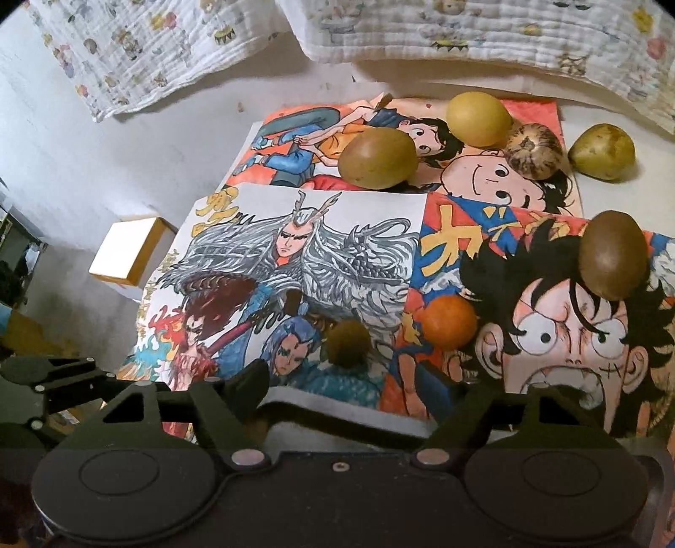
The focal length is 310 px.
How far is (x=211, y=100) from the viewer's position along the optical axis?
0.390 m

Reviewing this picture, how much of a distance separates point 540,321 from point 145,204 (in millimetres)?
973

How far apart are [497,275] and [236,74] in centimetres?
40.2

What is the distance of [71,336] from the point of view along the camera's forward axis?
1.442m

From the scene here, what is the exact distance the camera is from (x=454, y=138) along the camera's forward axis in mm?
276

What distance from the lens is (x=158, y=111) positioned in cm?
42.7

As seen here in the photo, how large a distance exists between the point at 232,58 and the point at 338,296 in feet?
0.990

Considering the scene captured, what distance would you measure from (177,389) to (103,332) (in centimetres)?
157.9

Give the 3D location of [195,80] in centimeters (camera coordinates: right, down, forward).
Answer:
(-20.5, -29.3, 33.5)

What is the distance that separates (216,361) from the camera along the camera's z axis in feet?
0.749

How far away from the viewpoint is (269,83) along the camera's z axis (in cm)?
34.6

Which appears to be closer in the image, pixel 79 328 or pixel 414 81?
pixel 414 81

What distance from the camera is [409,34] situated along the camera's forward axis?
208 millimetres

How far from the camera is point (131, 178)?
26.38 inches

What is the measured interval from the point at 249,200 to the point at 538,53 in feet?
1.056

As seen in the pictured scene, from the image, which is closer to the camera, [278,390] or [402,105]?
[278,390]

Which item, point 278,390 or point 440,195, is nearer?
point 278,390

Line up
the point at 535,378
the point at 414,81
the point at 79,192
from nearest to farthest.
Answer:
the point at 535,378, the point at 414,81, the point at 79,192

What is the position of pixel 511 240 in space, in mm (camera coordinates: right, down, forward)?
(125, -37, 209)

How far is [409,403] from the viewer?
180mm

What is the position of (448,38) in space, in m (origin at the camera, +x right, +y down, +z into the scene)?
(0.097, -0.227, 0.206)

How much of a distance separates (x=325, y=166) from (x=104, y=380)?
0.278 m

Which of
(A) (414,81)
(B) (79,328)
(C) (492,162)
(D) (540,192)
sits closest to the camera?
(D) (540,192)
